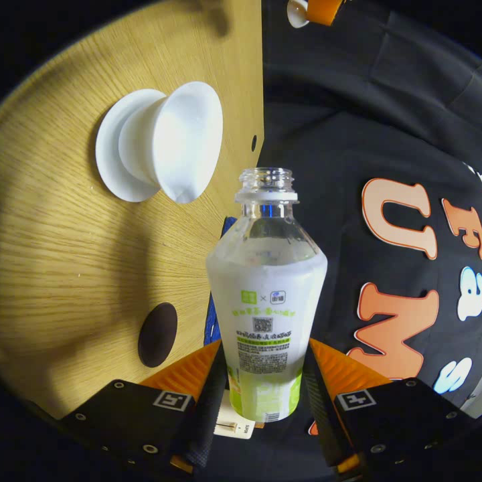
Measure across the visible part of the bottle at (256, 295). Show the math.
True size: about 5.1 cm
Opposite edges: (215, 303), (322, 285)
Size in the image = sqrt((322 - 215)^2 + (303 - 285)^2) = 109 px
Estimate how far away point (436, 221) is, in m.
0.617
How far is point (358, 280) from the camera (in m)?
0.564
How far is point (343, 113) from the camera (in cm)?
71.9
